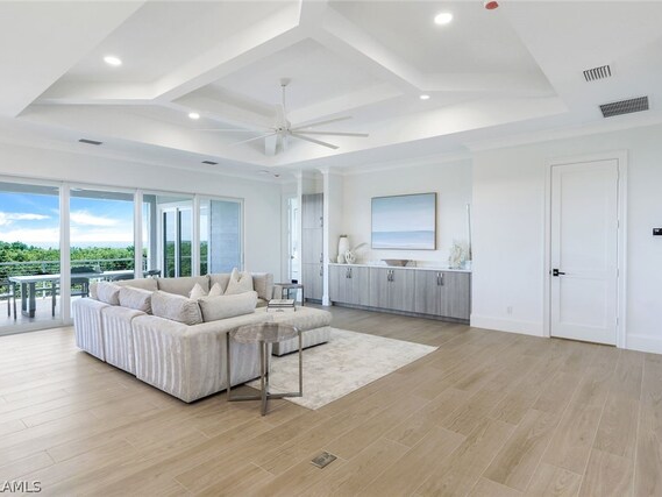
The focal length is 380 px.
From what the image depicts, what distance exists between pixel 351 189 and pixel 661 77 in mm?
5472

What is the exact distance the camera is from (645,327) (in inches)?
185

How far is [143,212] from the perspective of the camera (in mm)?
6986

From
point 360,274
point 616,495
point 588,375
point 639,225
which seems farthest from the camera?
point 360,274

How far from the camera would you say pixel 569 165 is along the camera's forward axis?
5236 mm

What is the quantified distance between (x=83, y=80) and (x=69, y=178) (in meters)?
2.20

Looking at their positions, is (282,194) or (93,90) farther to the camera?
(282,194)

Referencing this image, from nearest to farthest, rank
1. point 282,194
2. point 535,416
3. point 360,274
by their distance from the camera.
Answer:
point 535,416 → point 360,274 → point 282,194

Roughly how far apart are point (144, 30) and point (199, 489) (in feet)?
12.0

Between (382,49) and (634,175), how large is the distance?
368 cm

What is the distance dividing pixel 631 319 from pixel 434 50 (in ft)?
13.6

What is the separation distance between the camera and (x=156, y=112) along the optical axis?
569 cm

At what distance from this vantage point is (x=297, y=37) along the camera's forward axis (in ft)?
9.93

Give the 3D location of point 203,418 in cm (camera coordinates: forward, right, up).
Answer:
(297, -101, -134)

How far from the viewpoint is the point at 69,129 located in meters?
5.14

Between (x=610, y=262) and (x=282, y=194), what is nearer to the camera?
(x=610, y=262)

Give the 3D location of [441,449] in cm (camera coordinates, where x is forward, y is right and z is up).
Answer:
(255, 75, -136)

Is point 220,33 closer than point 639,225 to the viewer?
Yes

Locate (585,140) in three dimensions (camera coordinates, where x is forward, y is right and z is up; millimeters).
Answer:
(5104, 3450, 1466)

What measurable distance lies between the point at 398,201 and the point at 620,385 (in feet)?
15.4

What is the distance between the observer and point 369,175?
802 centimetres

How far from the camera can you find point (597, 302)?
5049 millimetres

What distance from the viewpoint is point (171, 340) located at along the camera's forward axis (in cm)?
325
